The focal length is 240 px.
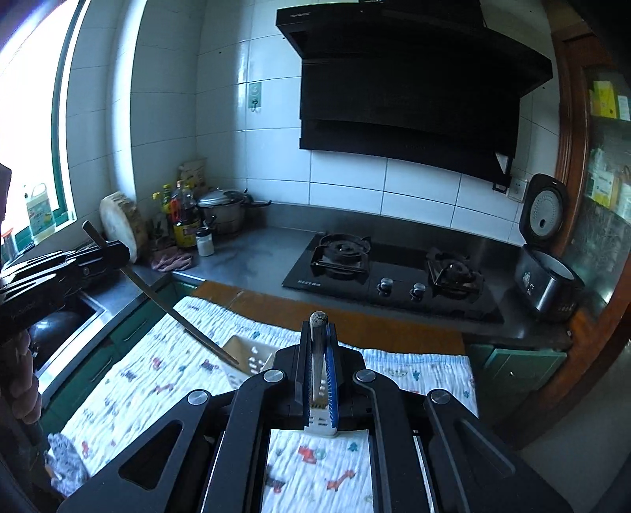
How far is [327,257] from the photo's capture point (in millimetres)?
864

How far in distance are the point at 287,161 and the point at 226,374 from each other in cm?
94.8

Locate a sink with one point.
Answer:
[59,328]

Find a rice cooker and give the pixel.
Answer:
(548,284)

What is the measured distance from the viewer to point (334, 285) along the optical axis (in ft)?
2.505

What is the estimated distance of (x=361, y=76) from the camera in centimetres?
67.7

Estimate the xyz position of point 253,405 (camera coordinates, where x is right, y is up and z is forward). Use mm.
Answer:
(-18, -41, 64)

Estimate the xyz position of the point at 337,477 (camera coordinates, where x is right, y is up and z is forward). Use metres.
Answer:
(0.036, -0.322, 0.271)

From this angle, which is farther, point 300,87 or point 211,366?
point 300,87

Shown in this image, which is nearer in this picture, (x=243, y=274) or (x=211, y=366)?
(x=211, y=366)

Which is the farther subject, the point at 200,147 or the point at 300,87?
the point at 200,147

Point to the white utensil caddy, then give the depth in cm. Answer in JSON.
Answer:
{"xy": [252, 357], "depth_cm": 37.3}

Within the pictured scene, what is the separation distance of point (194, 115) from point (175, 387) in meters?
1.259

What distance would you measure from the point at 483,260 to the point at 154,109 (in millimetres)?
1665

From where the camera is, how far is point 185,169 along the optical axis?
3.353 ft

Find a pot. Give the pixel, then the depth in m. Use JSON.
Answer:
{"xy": [223, 215], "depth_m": 1.001}

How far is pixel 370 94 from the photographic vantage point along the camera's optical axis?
0.707m

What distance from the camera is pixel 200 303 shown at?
2.067 feet

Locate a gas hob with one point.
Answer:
[391,276]

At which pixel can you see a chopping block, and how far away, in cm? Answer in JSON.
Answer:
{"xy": [118, 221], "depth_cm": 69.5}

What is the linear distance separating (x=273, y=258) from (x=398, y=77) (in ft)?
2.761

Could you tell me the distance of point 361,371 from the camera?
0.082 metres

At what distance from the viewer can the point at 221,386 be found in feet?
1.363
